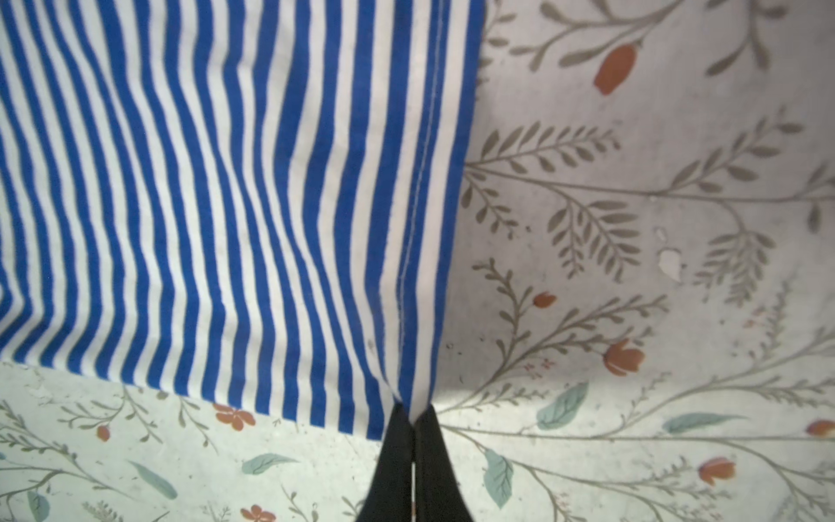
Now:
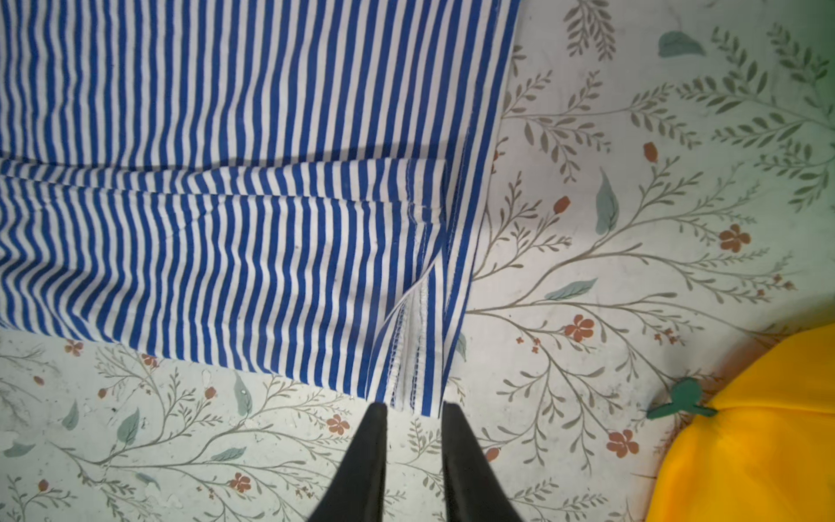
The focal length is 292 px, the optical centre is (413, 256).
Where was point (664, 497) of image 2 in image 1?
out of view
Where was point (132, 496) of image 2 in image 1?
out of view
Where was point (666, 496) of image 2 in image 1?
out of view
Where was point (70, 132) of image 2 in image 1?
out of view
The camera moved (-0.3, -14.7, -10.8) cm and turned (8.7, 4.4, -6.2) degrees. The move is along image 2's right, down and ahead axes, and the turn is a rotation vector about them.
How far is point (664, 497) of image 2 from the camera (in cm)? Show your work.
Match in image 1: out of view, so can't triangulate
Estimated depth ≈ 17.5 cm
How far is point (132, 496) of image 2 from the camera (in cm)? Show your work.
Match in image 1: out of view, so can't triangulate
Estimated depth ≈ 22.1 cm
